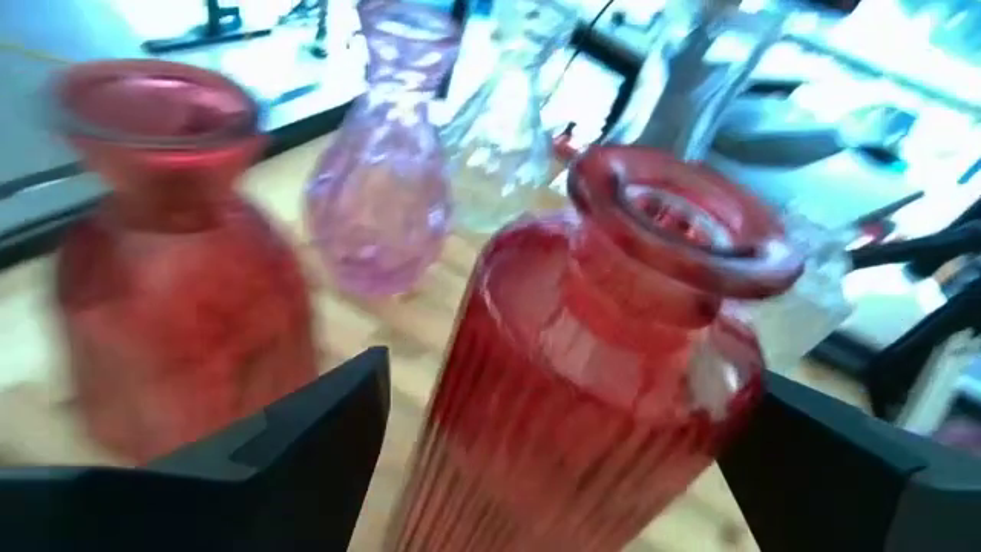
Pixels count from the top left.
[request] sideways and vertical correction to aim the gripper at the ribbed vase @ (598,354)?
[1] right: 0.005 m, up: 0.021 m [2] right: 0.005 m, down: 0.021 m
[reply] 1
